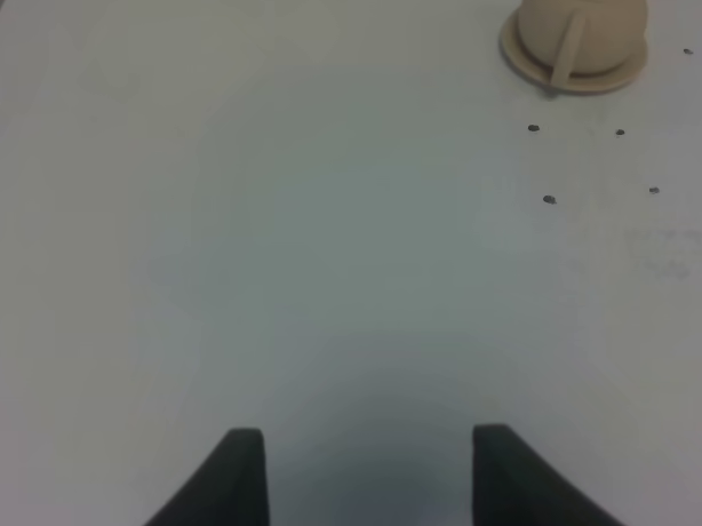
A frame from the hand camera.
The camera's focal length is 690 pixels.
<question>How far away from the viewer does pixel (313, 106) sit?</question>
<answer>about 50.1 centimetres</answer>
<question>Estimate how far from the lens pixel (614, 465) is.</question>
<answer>about 35.2 centimetres</answer>
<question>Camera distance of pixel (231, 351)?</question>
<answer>about 38.9 centimetres</answer>
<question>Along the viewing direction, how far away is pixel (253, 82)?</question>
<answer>about 51.5 centimetres</answer>
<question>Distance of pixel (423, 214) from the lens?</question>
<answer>about 44.4 centimetres</answer>
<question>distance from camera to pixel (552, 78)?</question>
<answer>about 49.8 centimetres</answer>
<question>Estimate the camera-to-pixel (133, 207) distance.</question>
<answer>about 45.0 centimetres</answer>
